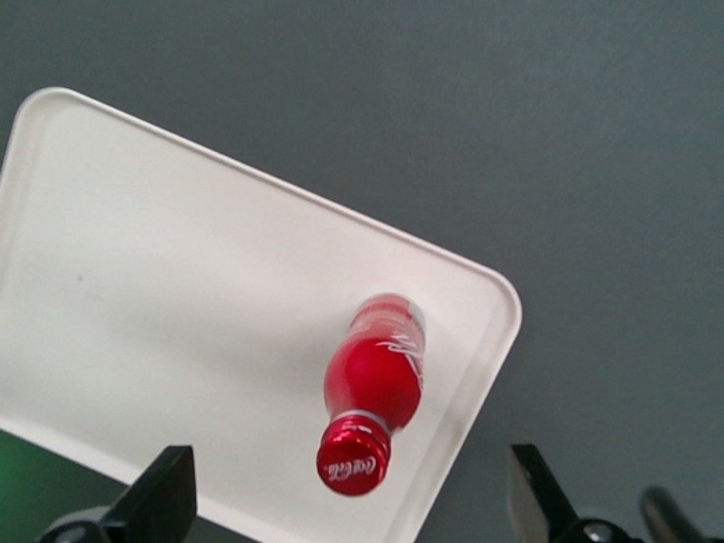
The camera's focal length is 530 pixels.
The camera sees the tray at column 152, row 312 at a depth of 14.7 in.
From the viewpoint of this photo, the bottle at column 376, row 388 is 8.1 in away.
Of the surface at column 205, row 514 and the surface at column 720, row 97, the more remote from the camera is the surface at column 205, row 514.
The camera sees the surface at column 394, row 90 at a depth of 13.3 in.
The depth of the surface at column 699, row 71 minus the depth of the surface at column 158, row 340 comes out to -2.4 in.
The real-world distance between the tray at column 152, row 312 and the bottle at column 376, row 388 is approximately 8.9 in.
